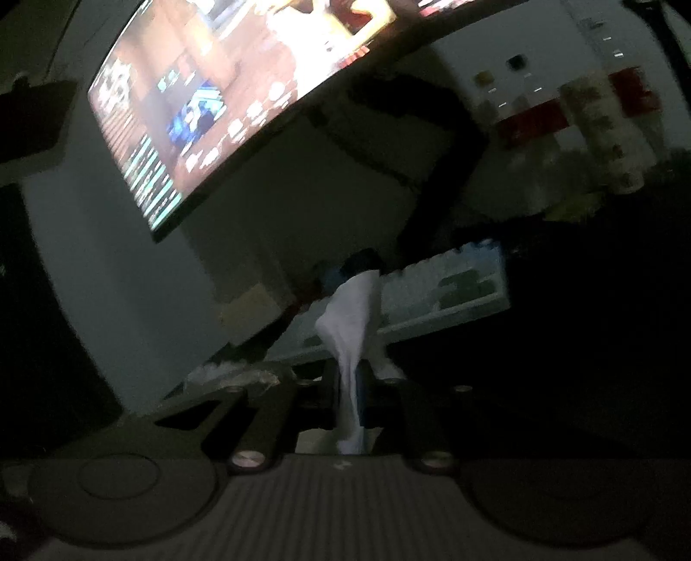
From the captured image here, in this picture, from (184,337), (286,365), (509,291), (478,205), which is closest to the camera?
(509,291)

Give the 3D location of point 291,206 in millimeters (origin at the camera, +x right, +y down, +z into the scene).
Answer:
(-104, -166, 651)

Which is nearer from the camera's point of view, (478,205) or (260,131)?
(260,131)

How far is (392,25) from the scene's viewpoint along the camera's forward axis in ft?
0.75

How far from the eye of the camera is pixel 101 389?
37.90 inches

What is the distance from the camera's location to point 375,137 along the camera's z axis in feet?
1.71

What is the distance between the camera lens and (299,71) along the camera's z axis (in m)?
0.28

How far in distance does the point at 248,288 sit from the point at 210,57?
0.42 m

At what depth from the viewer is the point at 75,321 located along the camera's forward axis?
0.94m

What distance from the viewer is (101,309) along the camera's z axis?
1.01 meters

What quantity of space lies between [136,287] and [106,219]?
29.3 centimetres

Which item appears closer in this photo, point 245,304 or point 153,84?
point 153,84

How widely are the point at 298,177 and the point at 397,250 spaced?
246 millimetres

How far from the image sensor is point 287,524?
40 mm

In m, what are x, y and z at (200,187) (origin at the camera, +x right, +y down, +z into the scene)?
(-0.187, -0.132, 0.389)

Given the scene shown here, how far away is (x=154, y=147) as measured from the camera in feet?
1.27

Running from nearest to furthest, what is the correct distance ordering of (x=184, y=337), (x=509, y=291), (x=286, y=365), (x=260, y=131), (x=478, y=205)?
(x=509, y=291) < (x=260, y=131) < (x=286, y=365) < (x=478, y=205) < (x=184, y=337)

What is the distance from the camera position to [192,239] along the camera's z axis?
2.685 ft

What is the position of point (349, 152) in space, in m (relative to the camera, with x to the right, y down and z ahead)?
(0.014, -0.243, 0.550)

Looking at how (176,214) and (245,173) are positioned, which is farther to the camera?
(245,173)

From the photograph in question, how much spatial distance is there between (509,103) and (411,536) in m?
0.53

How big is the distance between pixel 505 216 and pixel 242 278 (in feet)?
1.64

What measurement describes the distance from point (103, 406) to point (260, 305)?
95.5 centimetres
